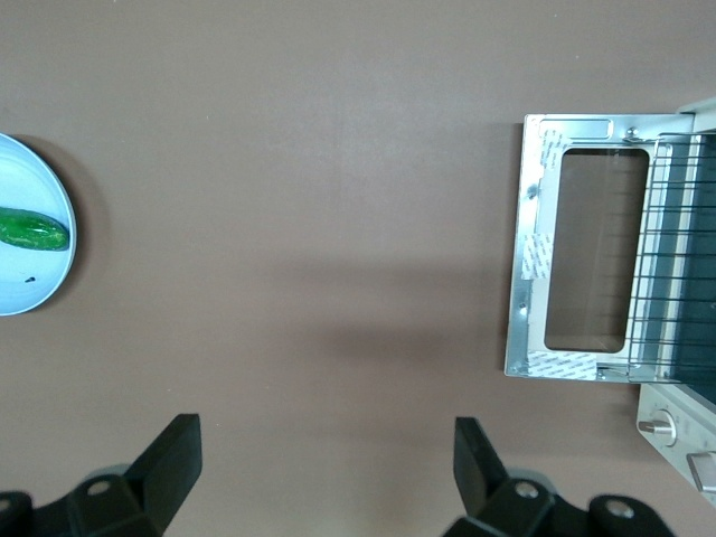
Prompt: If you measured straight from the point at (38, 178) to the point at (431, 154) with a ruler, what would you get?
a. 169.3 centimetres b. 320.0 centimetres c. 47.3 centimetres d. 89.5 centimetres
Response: c

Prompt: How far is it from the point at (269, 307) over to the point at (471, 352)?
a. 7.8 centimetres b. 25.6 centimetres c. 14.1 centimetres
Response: b

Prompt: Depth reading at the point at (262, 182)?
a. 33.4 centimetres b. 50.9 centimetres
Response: b

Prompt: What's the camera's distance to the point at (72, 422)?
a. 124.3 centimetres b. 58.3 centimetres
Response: b

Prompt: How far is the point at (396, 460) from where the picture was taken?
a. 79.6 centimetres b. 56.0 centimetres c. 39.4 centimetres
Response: b

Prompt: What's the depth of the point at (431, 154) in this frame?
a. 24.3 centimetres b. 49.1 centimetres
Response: b

